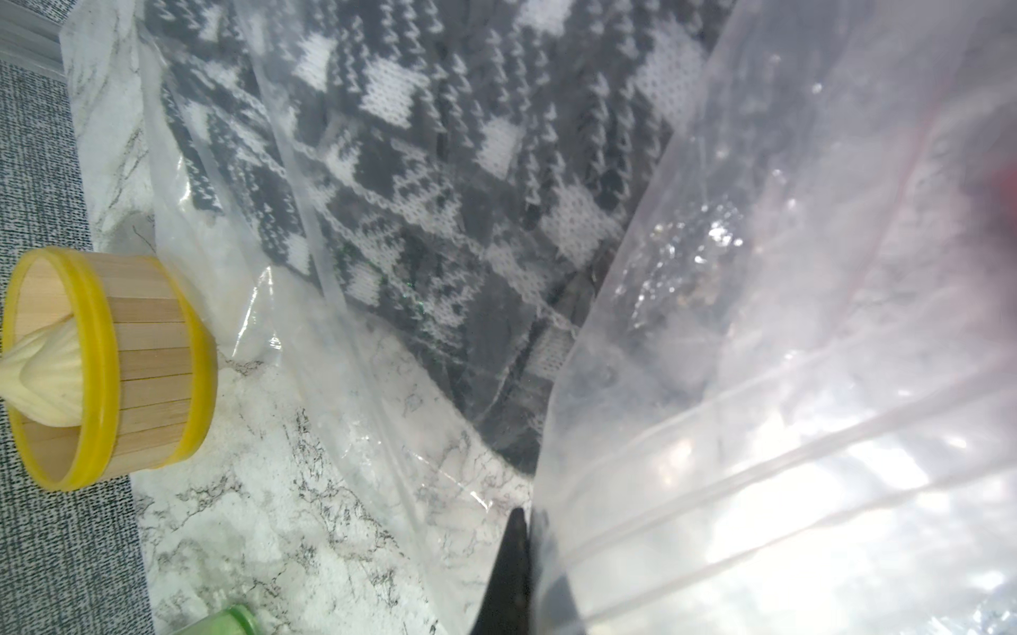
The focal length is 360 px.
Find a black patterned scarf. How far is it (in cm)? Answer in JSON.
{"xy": [439, 165], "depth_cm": 13.7}
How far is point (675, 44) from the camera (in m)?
0.10
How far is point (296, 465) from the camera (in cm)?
23.6
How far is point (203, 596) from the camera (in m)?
0.28
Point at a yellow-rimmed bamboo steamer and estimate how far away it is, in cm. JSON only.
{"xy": [109, 368], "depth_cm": 21.9}
